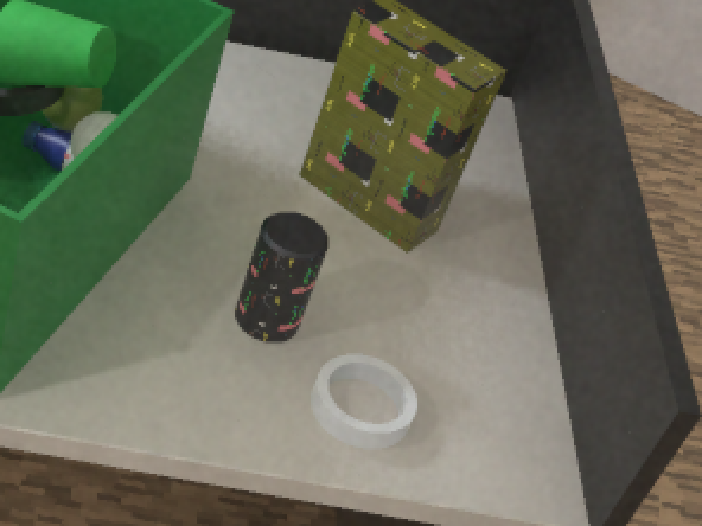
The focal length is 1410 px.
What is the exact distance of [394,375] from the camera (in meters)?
1.37

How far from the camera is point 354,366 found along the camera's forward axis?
1375 mm

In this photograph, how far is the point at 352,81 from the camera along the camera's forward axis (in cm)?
149.4

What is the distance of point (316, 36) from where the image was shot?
1.77 meters

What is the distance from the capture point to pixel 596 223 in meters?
1.47

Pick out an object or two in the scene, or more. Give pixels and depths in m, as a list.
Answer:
- box (399, 122): 1.479 m
- cup (50, 48): 1.316 m

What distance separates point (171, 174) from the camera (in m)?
1.46
